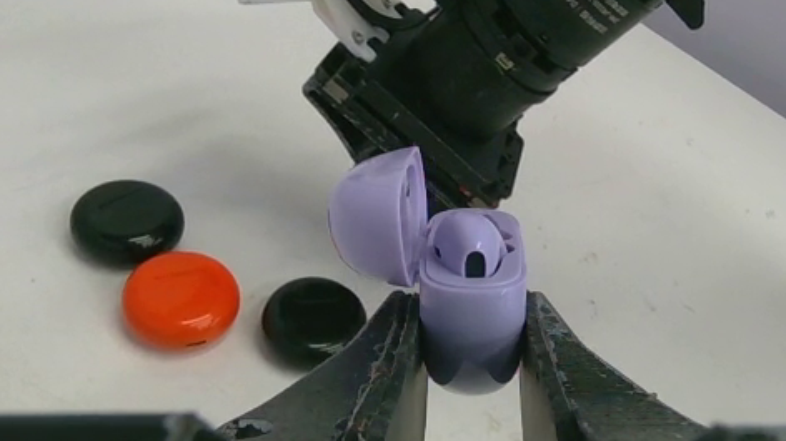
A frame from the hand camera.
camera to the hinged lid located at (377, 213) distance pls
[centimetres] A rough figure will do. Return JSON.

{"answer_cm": 12}

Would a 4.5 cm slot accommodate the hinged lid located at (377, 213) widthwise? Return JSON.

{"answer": true}

